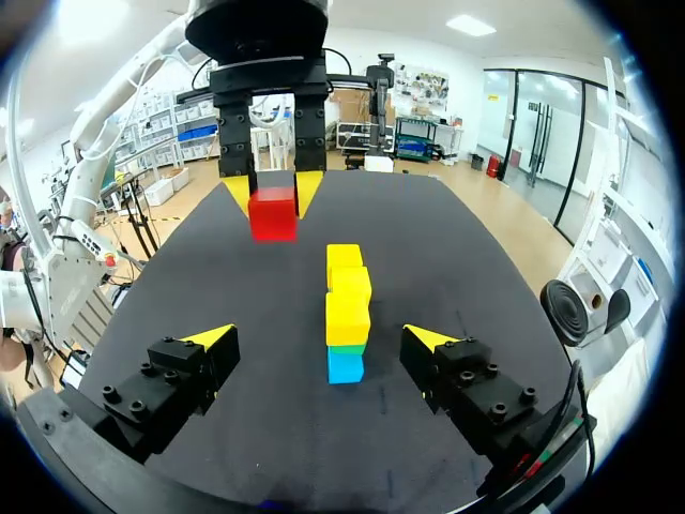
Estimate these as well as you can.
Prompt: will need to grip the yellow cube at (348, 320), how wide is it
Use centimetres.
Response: Approximately 3.0 centimeters.

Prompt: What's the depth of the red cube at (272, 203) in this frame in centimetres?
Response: Approximately 14.4 centimeters.

